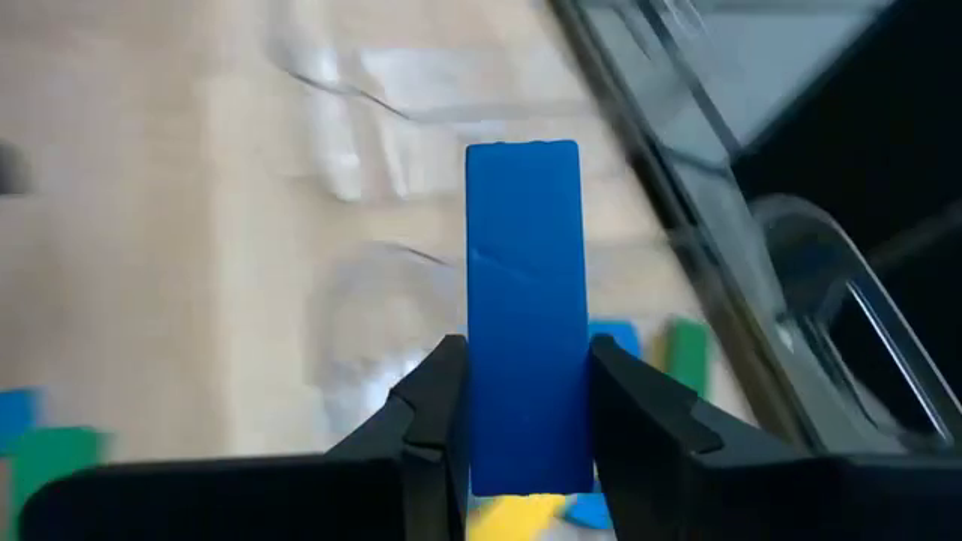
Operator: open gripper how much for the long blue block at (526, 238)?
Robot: 0.024 m
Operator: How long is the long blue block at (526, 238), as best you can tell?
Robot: 0.073 m
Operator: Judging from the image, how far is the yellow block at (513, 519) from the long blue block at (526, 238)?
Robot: 0.169 m
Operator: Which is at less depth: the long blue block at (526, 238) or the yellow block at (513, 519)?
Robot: the long blue block
